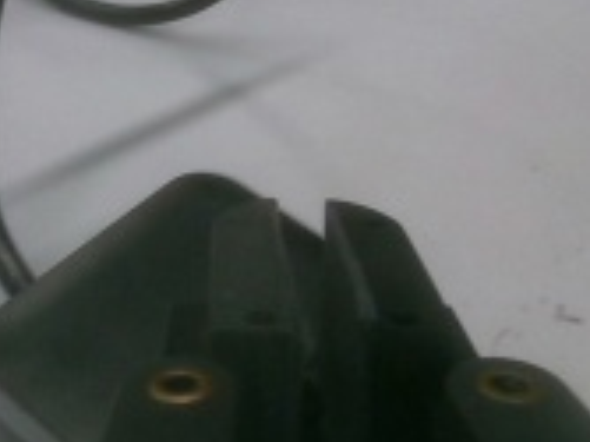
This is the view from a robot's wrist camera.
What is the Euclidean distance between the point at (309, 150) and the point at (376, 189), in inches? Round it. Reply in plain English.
The distance separating the point at (309, 150) and the point at (376, 189) is roughly 1 in.
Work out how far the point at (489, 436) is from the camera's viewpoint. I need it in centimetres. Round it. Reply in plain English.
The depth of the point at (489, 436) is 7 cm.
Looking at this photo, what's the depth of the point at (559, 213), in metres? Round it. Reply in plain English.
The point at (559, 213) sits 0.25 m from the camera.
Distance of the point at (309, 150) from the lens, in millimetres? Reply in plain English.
In camera coordinates, the point at (309, 150) has a depth of 245 mm.
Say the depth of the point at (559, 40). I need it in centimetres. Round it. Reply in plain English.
Looking through the camera, the point at (559, 40) is about 33 cm away.
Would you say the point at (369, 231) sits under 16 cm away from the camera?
yes
